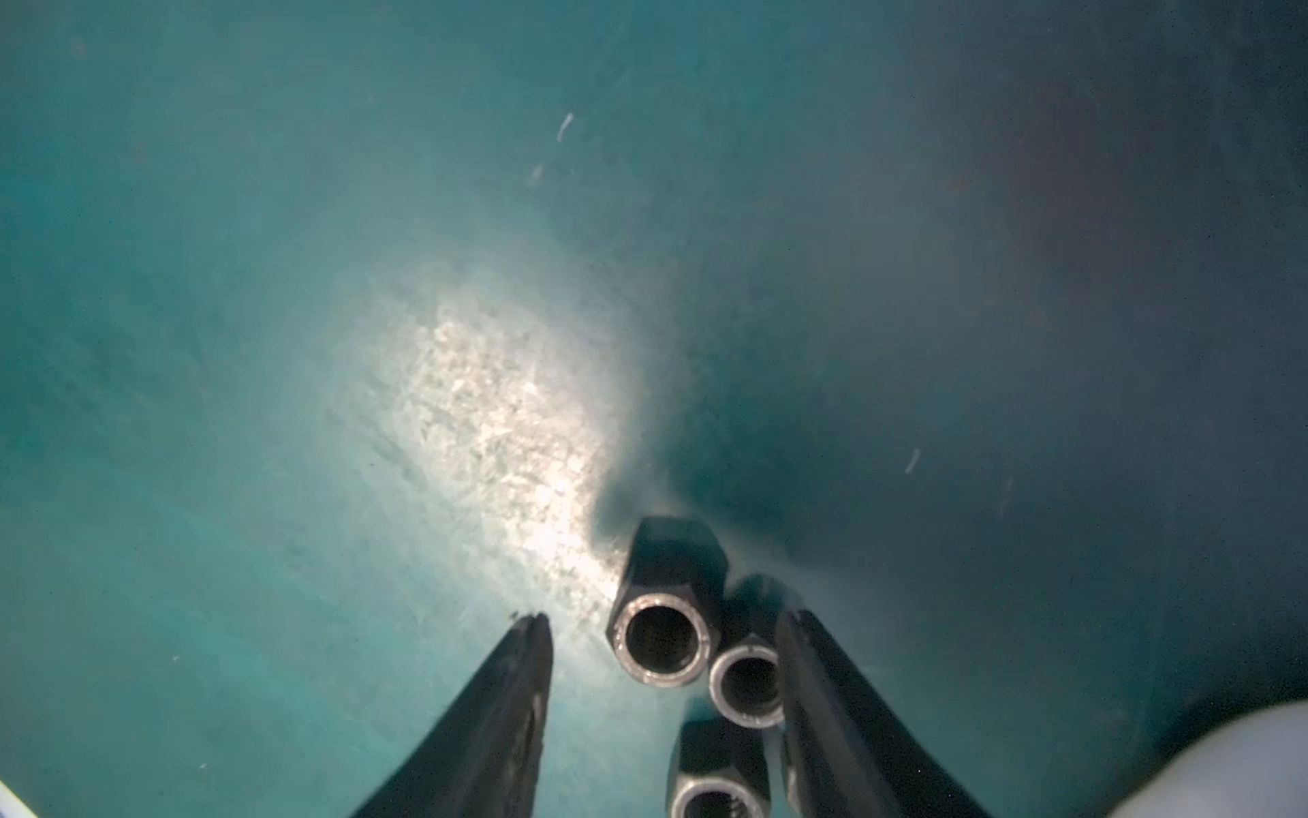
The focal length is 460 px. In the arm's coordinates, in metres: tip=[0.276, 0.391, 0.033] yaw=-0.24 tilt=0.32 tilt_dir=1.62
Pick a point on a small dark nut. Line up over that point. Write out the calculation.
Small dark nut: at (719, 765)
Where the gripper would land: (657, 635)
Offset right in the image ≈ 0.015 m
Offset up in the image ≈ -0.033 m
Image right, in the arm's axes = (cos(yaw), sin(yaw)) = (cos(-0.24), sin(-0.24)) = (0.971, -0.238)
Image up, in the arm's axes = (-sin(yaw), cos(yaw)) = (0.238, 0.971)
Move = offset right × image right + offset up × image up = 0.015 × (0.971, -0.238) + (-0.033) × (0.238, 0.971) = (0.007, -0.036) m
New position = tip + move = (0.276, 0.391) + (0.007, -0.036) = (0.283, 0.355) m
Distance to move = √(0.007² + (-0.036)²) = 0.037 m
Already lined up (within 0.02 m)? 0.037 ≥ 0.02, so no
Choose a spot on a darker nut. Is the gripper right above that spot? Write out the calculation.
Darker nut: at (665, 634)
Where the gripper would land: (657, 635)
Offset right in the image ≈ 0.001 m
Offset up in the image ≈ -0.002 m
Image right, in the arm's axes = (cos(yaw), sin(yaw)) = (cos(-0.24), sin(-0.24)) = (0.971, -0.238)
Image up, in the arm's axes = (-sin(yaw), cos(yaw)) = (0.238, 0.971)
Move = offset right × image right + offset up × image up = 0.001 × (0.971, -0.238) + (-0.002) × (0.238, 0.971) = (0.000, -0.002) m
New position = tip + move = (0.276, 0.391) + (0.000, -0.002) = (0.276, 0.389) m
Distance to move = √(0.000² + (-0.002)²) = 0.002 m
Lined up (within 0.02 m)? 0.002 < 0.02, so yes
